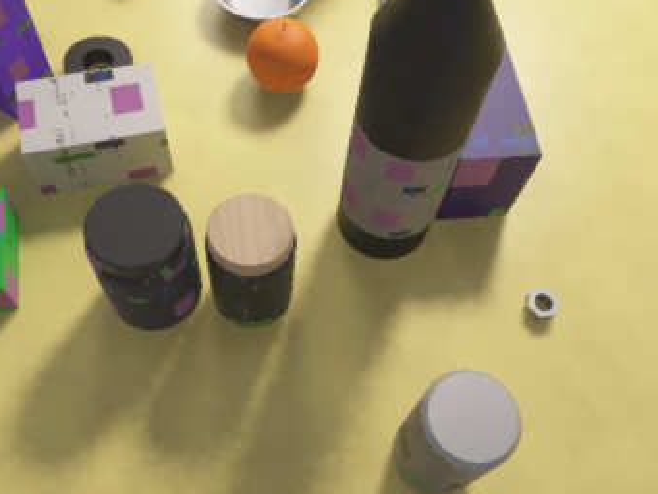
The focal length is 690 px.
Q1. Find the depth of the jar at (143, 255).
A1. 48.5 cm

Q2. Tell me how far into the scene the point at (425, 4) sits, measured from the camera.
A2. 40.5 cm

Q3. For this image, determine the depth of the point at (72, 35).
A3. 72.8 cm

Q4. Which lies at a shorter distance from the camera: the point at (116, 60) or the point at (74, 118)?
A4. The point at (74, 118)

